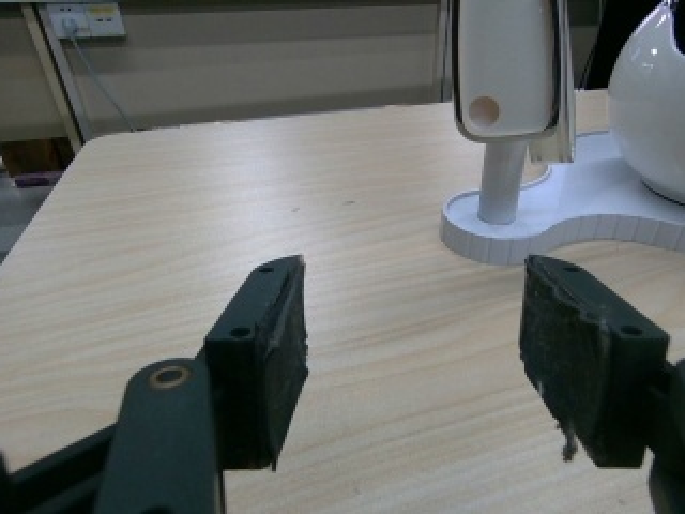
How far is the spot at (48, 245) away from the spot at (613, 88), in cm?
32.3 centimetres
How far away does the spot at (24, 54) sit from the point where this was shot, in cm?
131.9 centimetres
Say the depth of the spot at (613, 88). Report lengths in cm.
25.4 centimetres
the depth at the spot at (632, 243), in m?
0.241 metres
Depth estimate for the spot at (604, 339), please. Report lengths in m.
0.067 metres
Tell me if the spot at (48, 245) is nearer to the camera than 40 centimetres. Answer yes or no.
yes
